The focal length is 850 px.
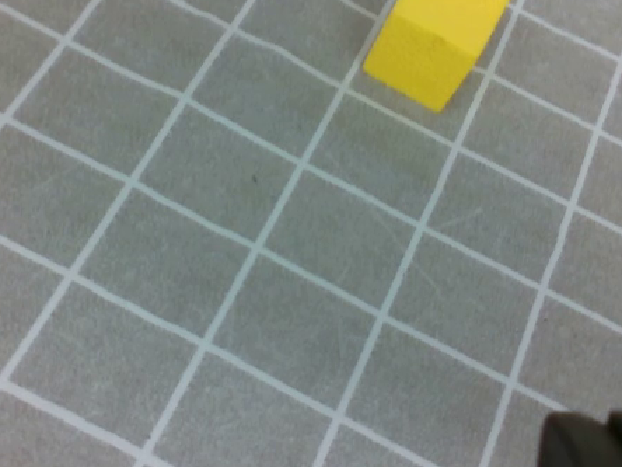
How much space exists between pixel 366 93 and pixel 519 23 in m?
0.083

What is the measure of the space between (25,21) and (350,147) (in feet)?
0.417

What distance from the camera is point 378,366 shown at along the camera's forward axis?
286mm

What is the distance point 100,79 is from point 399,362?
14.6 cm

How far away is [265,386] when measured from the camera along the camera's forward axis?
0.894 ft

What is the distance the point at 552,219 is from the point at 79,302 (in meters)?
0.179

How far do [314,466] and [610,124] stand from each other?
192mm

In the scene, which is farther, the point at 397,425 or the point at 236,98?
the point at 236,98

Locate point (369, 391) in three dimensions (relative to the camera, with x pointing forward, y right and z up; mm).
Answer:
(281, 19, -52)

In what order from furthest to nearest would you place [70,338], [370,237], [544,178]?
[544,178], [370,237], [70,338]

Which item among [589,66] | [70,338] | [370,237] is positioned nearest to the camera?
[70,338]

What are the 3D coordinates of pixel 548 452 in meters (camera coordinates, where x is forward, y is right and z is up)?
(0.114, 0.031, -0.029)

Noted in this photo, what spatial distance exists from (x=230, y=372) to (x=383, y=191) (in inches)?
3.60

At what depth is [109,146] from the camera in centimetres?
29.3

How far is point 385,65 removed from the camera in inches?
12.94

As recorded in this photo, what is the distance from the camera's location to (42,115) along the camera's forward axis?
0.292 m

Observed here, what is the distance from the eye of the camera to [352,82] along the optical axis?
33.3cm

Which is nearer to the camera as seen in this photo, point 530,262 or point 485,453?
point 485,453

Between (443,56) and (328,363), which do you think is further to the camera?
(443,56)

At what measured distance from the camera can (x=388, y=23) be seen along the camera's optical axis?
312 millimetres

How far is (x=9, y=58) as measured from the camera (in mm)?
298

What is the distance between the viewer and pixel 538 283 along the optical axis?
31.6 cm

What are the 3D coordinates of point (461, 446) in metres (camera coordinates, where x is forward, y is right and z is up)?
(0.282, 0.049, -0.070)
